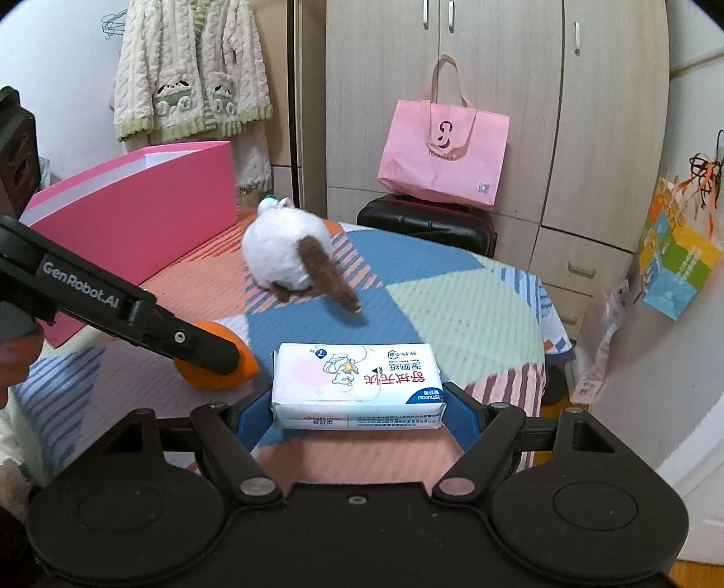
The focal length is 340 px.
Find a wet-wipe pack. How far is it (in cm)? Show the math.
Pixel: (358, 385)
Edges: (273, 386), (442, 387)
Span in pixels = √((442 − 273)² + (387 − 386)²) = 169 px
Physical span ≈ 6.9 cm
Depth = focal length × physical span ÷ span in pixels = 340 × 6.9 ÷ 169 = 13.9 cm
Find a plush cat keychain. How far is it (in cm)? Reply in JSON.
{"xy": [290, 253], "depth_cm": 24.1}
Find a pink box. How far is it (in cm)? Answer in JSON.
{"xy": [136, 213], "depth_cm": 25.9}
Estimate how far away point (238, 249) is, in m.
0.346
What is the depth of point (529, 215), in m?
0.868
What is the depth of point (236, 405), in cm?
10.9
